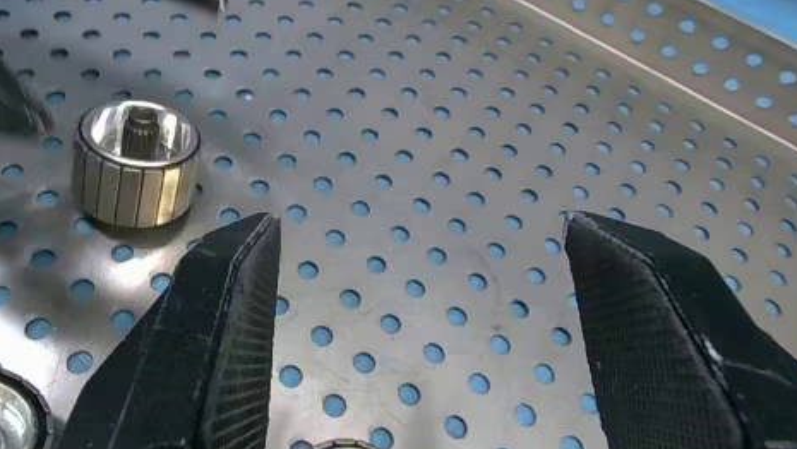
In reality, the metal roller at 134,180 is 1.4 in wide.
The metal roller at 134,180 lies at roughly 7.6 in from the camera.
